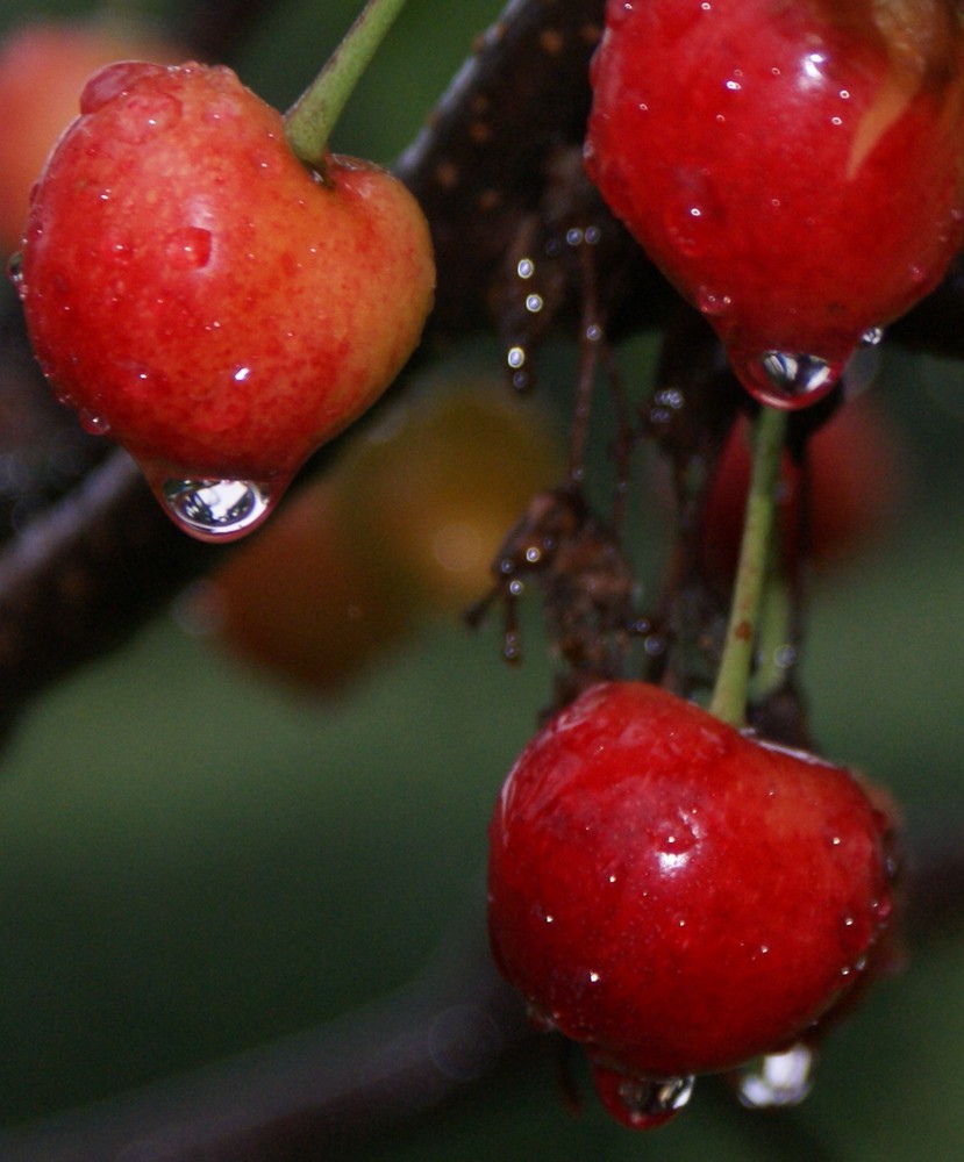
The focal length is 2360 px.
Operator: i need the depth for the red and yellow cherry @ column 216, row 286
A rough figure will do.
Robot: approx. 4 inches
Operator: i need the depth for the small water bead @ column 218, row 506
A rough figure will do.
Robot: approx. 5 inches
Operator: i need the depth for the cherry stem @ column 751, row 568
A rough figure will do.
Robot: approx. 5 inches
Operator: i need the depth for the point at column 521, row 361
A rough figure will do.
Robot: approx. 6 inches
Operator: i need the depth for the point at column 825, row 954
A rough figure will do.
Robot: approx. 5 inches
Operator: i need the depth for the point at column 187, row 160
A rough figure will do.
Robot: approx. 4 inches
